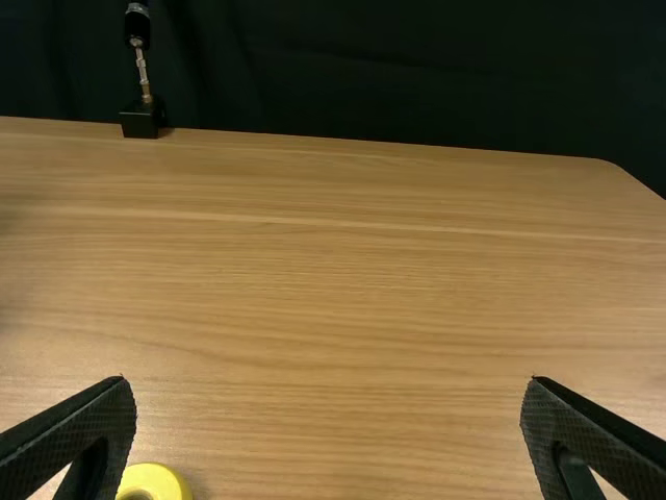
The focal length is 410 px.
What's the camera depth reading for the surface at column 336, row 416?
About 0.246 meters.
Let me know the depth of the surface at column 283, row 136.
About 0.591 meters.
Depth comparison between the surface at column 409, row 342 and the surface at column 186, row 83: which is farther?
The surface at column 186, row 83.
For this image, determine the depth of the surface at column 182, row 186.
About 0.455 meters.
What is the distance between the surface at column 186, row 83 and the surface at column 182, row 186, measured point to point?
About 0.312 meters.
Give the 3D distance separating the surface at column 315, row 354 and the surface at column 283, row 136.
About 0.394 meters.
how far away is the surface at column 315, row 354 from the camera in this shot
About 0.282 meters.
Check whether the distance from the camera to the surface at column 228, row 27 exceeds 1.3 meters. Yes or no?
No.
